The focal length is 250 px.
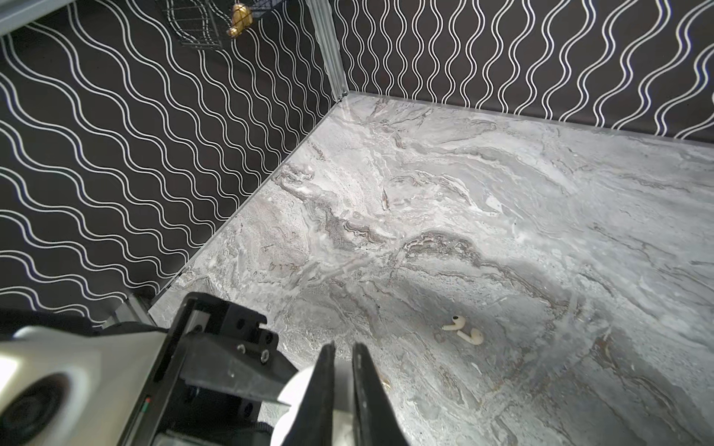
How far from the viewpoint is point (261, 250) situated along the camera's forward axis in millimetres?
495

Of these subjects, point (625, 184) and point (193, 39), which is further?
point (193, 39)

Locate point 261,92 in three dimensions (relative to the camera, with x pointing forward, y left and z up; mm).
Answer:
(597, 198, 279)

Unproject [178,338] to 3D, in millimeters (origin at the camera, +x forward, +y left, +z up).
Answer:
(142, 94, -65)

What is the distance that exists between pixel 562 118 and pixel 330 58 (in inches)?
22.95

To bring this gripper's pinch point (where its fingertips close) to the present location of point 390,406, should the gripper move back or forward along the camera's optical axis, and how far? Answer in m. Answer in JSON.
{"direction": "back", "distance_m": 0.030}

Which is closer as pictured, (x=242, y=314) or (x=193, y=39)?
(x=242, y=314)

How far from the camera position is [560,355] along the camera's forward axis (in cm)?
29.5

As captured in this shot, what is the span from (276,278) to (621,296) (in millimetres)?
492

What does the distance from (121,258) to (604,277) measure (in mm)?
781

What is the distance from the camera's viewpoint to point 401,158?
539 millimetres

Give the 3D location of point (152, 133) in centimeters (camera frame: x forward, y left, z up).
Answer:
(45.1, 34.6, 14.0)

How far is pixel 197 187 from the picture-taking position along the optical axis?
1.794 ft

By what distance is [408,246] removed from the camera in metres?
0.422

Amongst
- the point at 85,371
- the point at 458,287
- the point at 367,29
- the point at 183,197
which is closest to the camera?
the point at 85,371

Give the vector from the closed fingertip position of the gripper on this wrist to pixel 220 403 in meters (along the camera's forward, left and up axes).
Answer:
(0.050, 0.070, -0.051)

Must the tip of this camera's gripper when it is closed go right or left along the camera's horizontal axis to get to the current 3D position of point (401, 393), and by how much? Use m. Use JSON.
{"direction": "right", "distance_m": 0.073}

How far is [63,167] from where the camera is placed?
0.376 meters

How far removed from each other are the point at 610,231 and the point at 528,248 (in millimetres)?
110

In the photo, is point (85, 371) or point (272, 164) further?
point (272, 164)

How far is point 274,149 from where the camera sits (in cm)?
68.0

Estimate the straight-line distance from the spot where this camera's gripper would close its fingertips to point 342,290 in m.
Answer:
0.319

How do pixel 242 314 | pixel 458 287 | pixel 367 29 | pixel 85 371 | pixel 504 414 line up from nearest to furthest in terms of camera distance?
pixel 85 371 < pixel 242 314 < pixel 504 414 < pixel 458 287 < pixel 367 29

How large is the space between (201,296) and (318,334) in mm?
258

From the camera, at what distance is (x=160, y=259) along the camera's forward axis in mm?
531

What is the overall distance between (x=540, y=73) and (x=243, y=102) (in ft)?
2.030

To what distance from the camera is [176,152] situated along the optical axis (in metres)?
0.492
